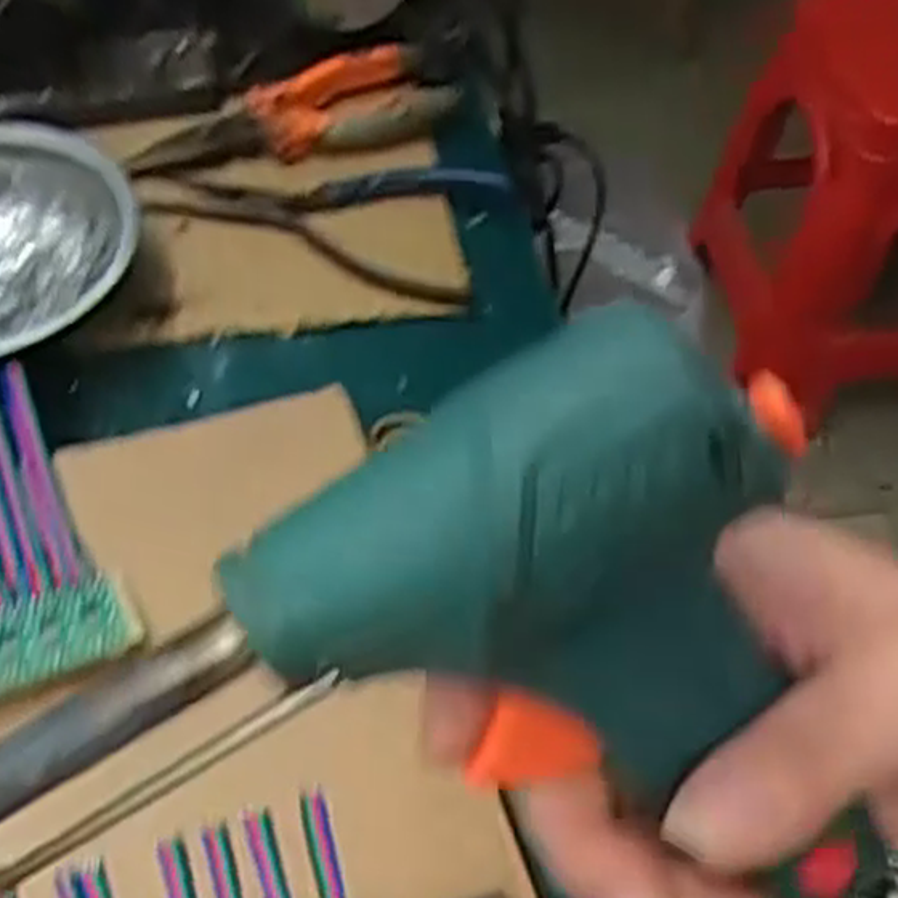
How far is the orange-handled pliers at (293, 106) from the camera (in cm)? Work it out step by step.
Edges: (122, 162), (459, 90)
Actual size across the line of sight: about 15.3 cm
Apparent size = sqrt((459 - 122)^2 + (162 - 90)^2) = 345 px
Focal length: about 1250 px
Depth = focal length * actual size / apparent size = 1250 * 15.3 / 345 = 55.4 cm
